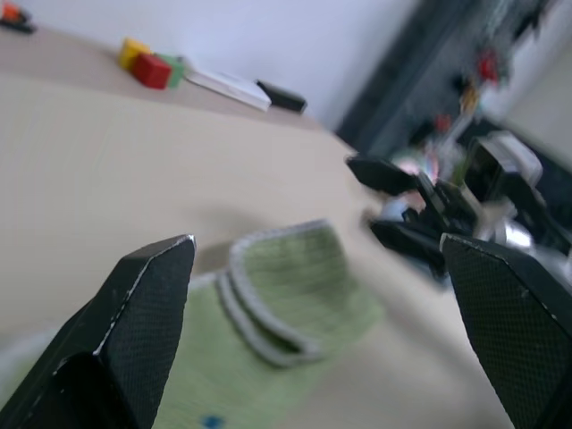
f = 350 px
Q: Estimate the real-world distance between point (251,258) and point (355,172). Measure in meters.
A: 0.118m
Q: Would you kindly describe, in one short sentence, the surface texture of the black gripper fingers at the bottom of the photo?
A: The black fingers have a fine, grid-like texture of tiny raised marks.
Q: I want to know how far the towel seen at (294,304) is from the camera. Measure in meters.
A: 0.288m
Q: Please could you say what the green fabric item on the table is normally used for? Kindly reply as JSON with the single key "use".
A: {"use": "drying or wiping things"}
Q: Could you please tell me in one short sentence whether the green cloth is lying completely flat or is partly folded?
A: The green cloth is partly folded, with one corner turned over.
